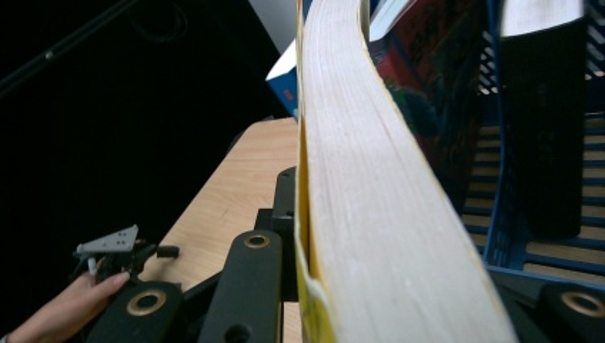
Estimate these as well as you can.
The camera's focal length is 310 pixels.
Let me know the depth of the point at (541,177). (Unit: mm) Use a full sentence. From where the picture was taken, the point at (541,177) is about 241 millimetres away.
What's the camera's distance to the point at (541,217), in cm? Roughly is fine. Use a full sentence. The camera sees the point at (541,217) at a depth of 27 centimetres.
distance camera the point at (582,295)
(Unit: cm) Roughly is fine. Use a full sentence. The point at (582,295) lies at roughly 6 centimetres from the camera.
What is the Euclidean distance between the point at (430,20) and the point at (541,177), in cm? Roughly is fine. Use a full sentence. The distance from the point at (430,20) to the point at (541,177) is 15 centimetres.
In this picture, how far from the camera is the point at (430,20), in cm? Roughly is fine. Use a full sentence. The point at (430,20) lies at roughly 25 centimetres from the camera.
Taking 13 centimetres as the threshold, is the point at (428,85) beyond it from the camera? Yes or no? yes
